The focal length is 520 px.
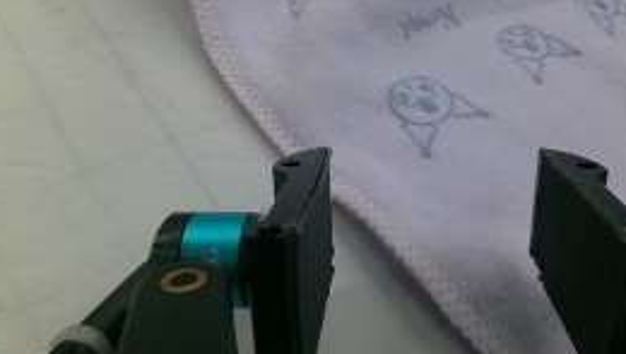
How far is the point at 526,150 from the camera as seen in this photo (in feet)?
0.45

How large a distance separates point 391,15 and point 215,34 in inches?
2.15

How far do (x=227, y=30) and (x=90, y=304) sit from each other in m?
0.08

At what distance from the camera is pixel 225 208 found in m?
0.12

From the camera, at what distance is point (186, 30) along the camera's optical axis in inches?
6.17

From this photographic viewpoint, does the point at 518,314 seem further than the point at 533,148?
No

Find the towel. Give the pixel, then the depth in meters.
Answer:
(547, 22), 0.179 meters

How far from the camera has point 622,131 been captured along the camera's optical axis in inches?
6.02

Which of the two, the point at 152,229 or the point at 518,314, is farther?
the point at 152,229

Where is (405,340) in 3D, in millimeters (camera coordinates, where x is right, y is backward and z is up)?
(20, -109, -34)

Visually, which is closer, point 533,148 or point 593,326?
point 593,326

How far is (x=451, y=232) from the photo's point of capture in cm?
11.7

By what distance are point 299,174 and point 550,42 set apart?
0.13 m

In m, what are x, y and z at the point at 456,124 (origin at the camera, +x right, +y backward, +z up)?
(0.041, -0.144, 0.015)

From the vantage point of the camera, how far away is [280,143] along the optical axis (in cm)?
13.4

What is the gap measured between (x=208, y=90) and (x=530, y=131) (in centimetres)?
9.1

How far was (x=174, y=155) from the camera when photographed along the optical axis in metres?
0.13

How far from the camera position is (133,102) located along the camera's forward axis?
138 mm
